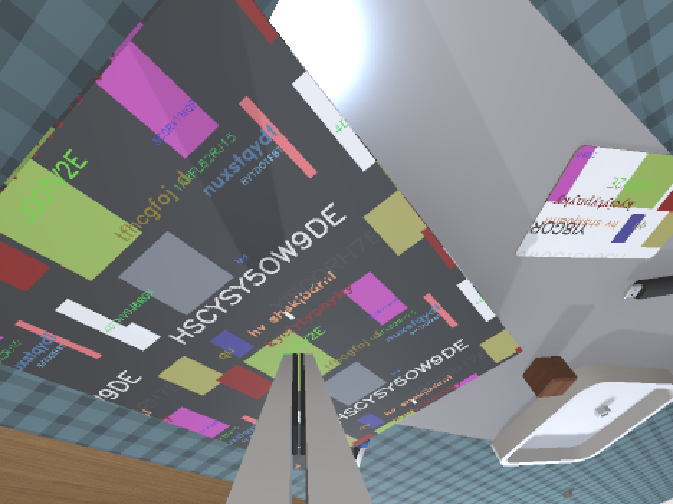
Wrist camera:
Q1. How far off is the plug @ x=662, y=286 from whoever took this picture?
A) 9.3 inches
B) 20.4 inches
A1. A

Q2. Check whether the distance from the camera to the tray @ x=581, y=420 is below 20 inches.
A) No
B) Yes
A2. B

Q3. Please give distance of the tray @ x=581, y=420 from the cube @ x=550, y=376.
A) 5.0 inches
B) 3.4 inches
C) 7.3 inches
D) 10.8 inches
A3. A

